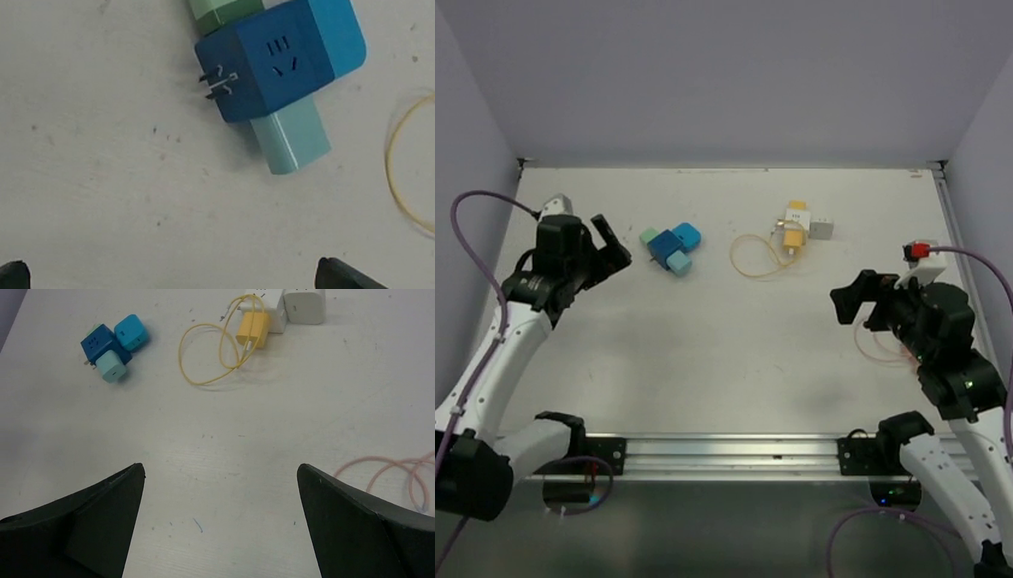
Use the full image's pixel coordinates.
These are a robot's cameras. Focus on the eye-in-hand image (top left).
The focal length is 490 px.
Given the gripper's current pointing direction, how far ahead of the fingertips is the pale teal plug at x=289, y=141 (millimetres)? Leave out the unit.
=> 151
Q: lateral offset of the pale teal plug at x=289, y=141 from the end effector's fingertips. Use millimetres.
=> 67 right
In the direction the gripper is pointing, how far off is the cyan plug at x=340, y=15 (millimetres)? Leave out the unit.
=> 240
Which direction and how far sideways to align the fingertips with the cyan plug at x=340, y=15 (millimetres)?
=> 109 right
